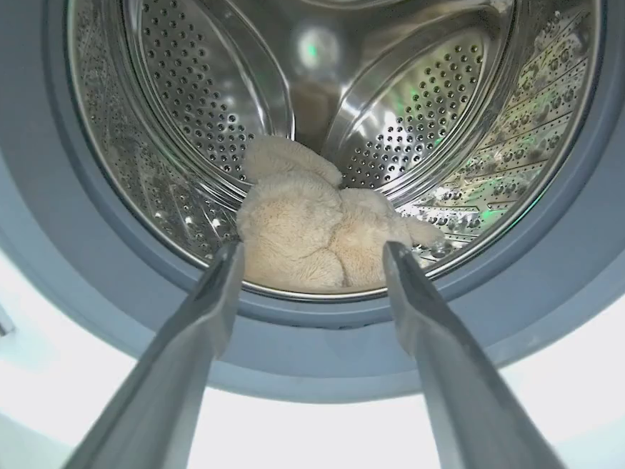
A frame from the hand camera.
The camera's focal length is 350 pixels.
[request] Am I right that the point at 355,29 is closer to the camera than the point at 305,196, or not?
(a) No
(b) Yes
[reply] a
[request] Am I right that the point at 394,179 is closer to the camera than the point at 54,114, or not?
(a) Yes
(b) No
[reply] b
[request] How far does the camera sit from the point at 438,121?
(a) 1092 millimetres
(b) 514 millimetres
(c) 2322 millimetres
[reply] b
